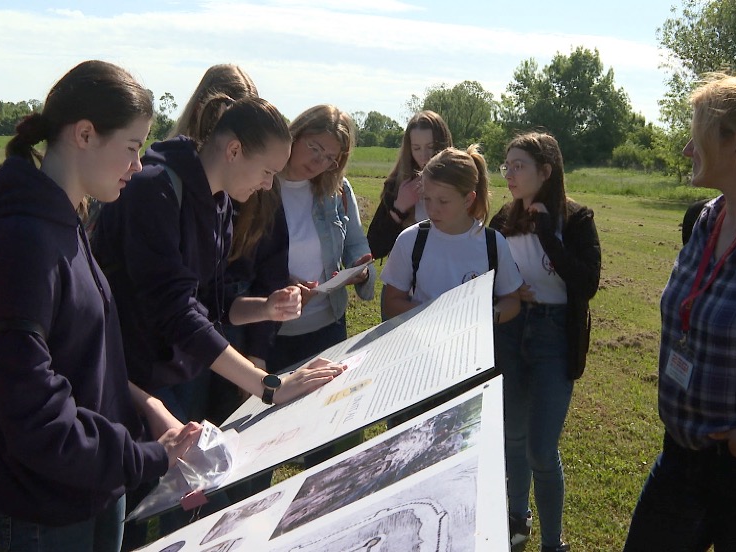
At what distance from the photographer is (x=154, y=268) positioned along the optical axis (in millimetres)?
2275

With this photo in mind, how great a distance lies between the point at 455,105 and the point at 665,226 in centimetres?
4910

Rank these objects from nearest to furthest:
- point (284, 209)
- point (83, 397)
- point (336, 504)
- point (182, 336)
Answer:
point (336, 504) → point (83, 397) → point (182, 336) → point (284, 209)

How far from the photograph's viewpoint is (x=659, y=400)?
2619 millimetres

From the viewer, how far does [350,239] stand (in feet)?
12.7

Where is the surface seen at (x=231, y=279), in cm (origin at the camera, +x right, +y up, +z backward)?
(-55, -1, -308)

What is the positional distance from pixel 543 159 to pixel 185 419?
2.08 metres

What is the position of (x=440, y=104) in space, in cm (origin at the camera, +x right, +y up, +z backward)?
(622, 1474, -6660)

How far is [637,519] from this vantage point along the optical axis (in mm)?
2694

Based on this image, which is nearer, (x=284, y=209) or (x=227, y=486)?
(x=227, y=486)

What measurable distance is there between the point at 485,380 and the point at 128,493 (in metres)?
1.27

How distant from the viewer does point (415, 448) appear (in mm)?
1535

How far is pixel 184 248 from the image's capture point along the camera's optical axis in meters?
2.44

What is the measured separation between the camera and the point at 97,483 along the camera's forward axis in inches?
66.9

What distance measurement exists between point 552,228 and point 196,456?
7.54 ft

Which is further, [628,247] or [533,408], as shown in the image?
[628,247]

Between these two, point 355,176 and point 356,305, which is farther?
point 355,176

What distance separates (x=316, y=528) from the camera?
4.35 feet

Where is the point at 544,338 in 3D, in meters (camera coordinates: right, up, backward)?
(0.83, -0.30, -3.67)

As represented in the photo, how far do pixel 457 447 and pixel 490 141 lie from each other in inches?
2454

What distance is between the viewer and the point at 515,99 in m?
74.3

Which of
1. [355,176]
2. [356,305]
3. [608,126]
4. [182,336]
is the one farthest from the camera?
[608,126]

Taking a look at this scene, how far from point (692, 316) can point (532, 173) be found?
1.47 m
